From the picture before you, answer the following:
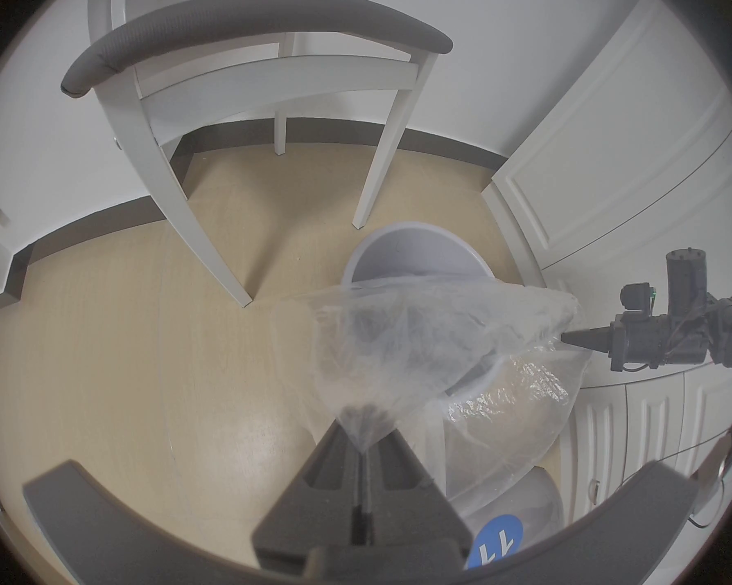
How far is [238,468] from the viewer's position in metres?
0.286

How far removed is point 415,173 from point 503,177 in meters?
0.333

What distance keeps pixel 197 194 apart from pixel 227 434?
0.598 meters

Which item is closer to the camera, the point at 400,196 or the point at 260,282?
the point at 260,282

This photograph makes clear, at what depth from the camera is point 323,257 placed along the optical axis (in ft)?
1.593

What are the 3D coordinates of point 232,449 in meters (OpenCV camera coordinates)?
(-0.254, 0.299, 0.297)

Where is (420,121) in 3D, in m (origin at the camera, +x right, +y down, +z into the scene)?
(0.202, -0.622, 0.632)

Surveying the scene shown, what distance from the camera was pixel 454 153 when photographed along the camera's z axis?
2.585 ft

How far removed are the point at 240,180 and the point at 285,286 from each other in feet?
1.194

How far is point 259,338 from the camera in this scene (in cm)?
38.7

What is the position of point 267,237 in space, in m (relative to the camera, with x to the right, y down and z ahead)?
(-0.234, -0.132, 0.466)

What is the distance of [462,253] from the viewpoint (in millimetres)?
291

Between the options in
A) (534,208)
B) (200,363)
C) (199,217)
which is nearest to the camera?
(200,363)

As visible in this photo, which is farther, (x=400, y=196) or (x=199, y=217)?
(x=400, y=196)

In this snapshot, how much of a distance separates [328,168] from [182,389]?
2.269 ft

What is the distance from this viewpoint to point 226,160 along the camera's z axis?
515 mm

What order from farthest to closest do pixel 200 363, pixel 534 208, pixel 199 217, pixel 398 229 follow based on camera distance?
pixel 534 208
pixel 199 217
pixel 200 363
pixel 398 229

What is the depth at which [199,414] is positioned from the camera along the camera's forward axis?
0.301 m

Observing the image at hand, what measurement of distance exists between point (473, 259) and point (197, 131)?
81.9cm

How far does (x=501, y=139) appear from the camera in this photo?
2.382ft

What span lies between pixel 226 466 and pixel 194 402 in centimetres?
14.2

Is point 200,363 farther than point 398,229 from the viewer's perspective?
Yes

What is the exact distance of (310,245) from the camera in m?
0.488
